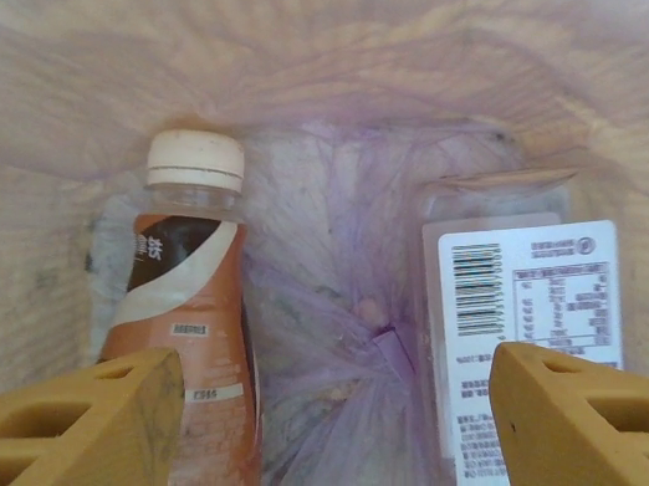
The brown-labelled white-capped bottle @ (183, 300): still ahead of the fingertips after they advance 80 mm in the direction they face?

nope

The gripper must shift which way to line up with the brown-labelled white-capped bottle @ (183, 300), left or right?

left

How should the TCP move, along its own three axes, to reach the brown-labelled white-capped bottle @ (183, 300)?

left 46 mm, down 24 mm, forward 51 mm

